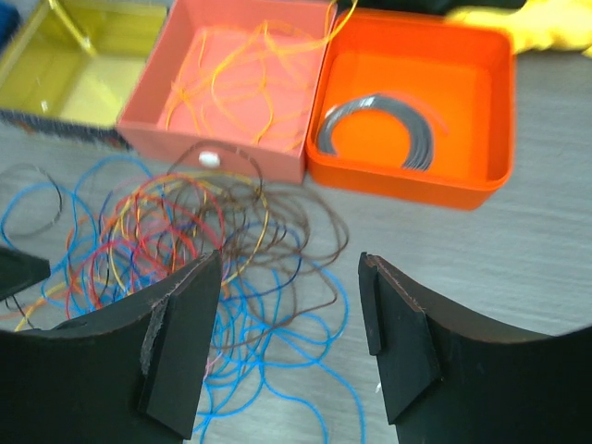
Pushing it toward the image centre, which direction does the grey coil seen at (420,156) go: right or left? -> Left.
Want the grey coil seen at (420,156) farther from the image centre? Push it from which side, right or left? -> Left.
